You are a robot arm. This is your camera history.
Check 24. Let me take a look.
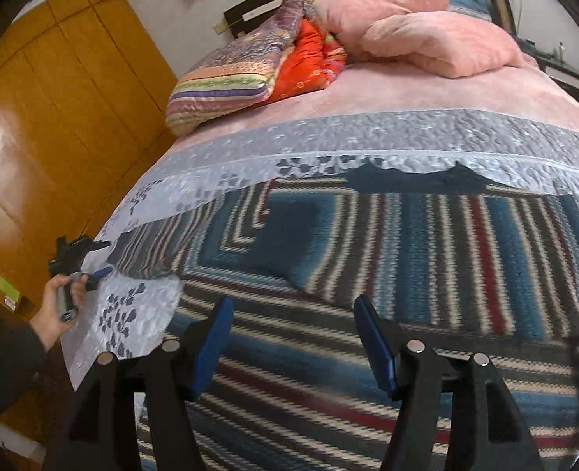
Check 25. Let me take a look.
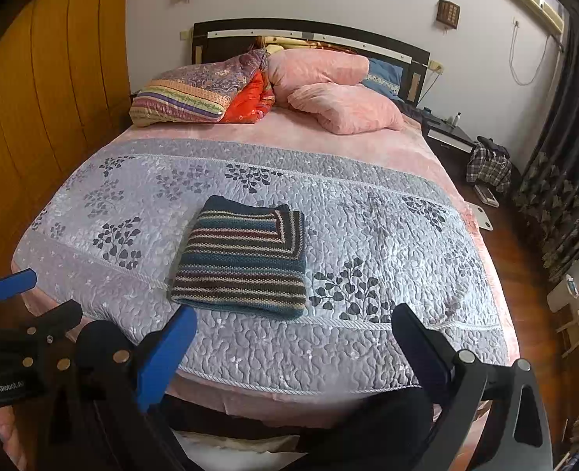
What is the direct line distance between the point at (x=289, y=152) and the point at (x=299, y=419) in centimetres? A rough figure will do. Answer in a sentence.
Taking depth into account, the point at (x=289, y=152) and the point at (x=299, y=419) are 81 centimetres apart.
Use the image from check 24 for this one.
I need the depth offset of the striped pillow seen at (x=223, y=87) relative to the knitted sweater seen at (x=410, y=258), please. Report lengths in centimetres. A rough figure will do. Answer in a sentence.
Seen from the camera, the striped pillow seen at (x=223, y=87) lies further off than the knitted sweater seen at (x=410, y=258) by about 38 centimetres.
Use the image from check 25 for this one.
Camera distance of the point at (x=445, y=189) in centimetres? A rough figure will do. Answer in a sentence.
The range from the camera to the point at (x=445, y=189) is 83 centimetres.
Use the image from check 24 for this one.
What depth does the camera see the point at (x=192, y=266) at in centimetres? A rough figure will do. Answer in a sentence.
The distance from the camera to the point at (x=192, y=266) comes out to 33 centimetres.
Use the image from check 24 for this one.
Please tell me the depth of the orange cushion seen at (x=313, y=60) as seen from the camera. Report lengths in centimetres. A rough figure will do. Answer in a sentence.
The depth at the orange cushion seen at (x=313, y=60) is 60 centimetres.
